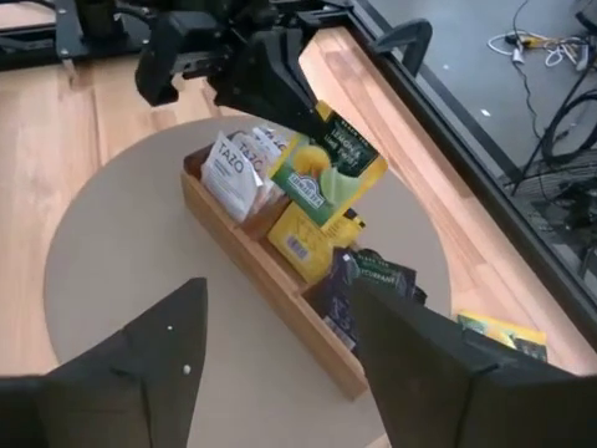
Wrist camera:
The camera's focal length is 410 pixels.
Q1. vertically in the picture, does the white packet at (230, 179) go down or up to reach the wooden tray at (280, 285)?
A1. down

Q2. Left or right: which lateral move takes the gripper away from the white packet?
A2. right

